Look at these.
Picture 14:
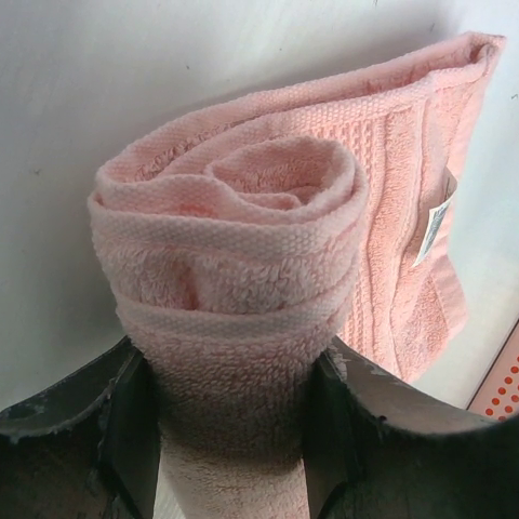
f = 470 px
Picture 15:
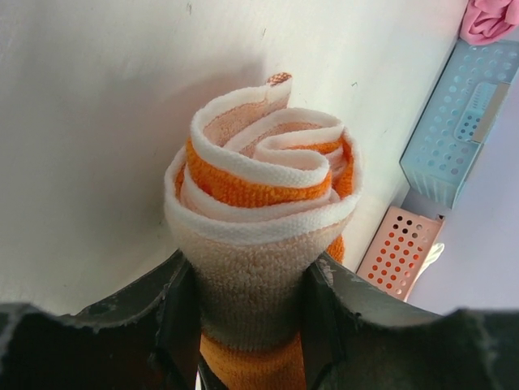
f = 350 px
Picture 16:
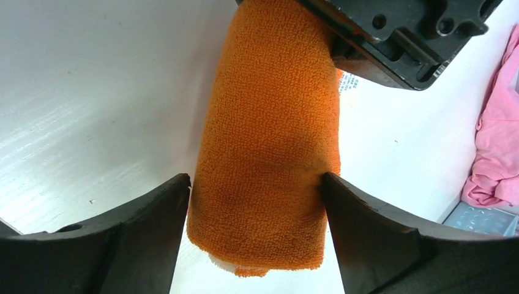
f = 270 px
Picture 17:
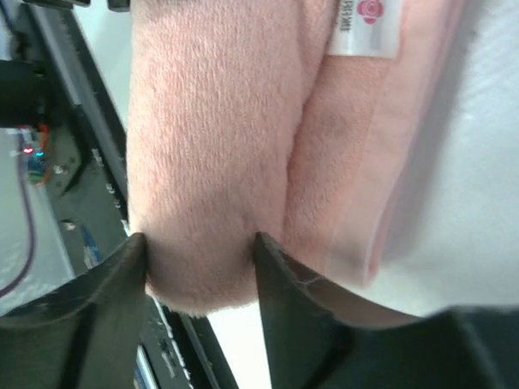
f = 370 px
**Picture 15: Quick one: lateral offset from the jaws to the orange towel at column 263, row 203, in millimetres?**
right 4 millimeters

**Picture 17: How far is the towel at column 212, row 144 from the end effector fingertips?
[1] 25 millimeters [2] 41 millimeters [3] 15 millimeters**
2

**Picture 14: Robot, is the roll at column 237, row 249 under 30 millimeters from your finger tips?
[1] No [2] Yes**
1

